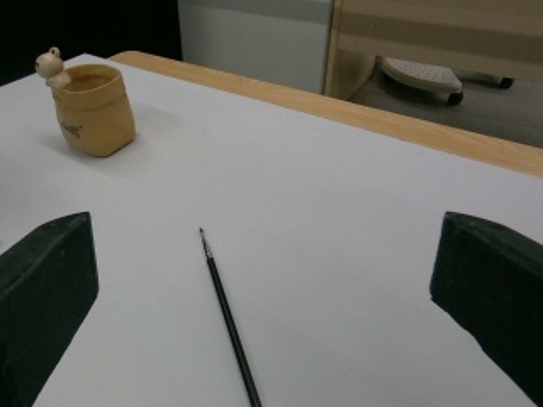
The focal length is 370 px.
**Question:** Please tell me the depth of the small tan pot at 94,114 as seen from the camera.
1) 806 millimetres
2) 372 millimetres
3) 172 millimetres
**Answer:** 2

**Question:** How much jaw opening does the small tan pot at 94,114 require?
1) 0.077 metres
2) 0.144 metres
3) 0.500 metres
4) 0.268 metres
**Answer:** 1

